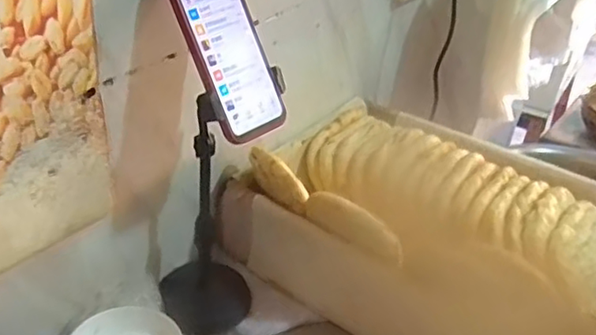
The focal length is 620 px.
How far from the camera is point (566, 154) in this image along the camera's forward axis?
117.2 cm

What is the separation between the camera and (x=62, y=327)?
2.110 ft

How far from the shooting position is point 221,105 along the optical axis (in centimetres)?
56.2

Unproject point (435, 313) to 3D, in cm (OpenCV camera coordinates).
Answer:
(14.1, 15.1, 65.2)

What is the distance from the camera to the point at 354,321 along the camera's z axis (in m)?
0.713

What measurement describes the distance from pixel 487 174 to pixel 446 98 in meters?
0.347

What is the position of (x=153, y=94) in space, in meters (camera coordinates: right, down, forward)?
(-0.148, -0.075, 0.625)

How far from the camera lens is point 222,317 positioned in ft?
2.340

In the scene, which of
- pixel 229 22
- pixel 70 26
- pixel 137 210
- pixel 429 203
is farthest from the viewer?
pixel 429 203

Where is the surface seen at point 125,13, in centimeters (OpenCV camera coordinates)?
(-15.8, -14.1, 55.9)

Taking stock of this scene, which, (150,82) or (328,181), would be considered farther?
(328,181)

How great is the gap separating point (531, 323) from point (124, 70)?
447 mm

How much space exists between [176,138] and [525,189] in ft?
1.462

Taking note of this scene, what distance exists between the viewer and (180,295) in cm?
69.1

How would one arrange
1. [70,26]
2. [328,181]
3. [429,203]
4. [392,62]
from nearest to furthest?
[70,26]
[429,203]
[328,181]
[392,62]

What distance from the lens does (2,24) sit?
0.445 metres

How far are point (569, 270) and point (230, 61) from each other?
0.459 m

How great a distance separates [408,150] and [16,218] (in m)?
0.515

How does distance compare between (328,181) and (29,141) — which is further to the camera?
(328,181)

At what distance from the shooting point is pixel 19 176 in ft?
1.685

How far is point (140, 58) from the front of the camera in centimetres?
59.4

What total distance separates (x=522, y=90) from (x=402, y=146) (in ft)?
1.118

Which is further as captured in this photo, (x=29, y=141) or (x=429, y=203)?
(x=429, y=203)
